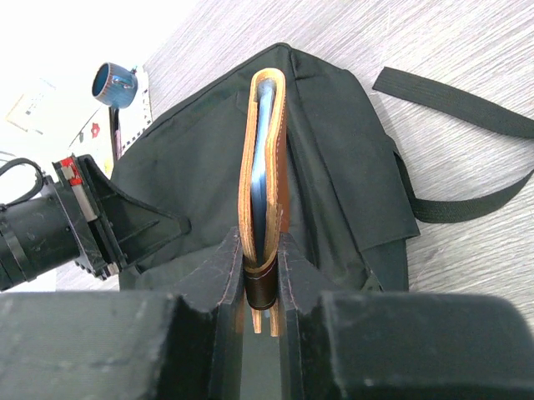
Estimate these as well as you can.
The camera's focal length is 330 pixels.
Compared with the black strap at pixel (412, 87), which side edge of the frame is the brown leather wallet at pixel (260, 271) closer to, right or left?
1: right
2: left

2: left

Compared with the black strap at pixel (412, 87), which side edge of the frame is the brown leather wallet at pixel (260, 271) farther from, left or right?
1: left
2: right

2: right

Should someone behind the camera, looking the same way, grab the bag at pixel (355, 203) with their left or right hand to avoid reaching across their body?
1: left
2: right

2: right

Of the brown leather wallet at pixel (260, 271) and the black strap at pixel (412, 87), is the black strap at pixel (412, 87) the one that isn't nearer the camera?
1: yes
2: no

1: yes

